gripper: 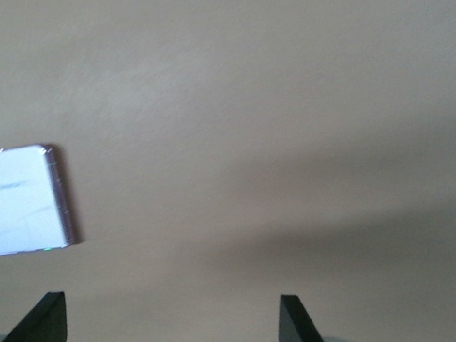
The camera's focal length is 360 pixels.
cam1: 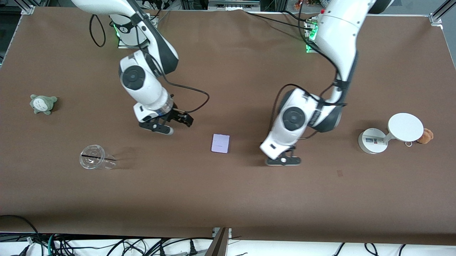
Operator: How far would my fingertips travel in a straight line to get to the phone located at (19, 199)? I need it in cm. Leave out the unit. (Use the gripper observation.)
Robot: 19.1
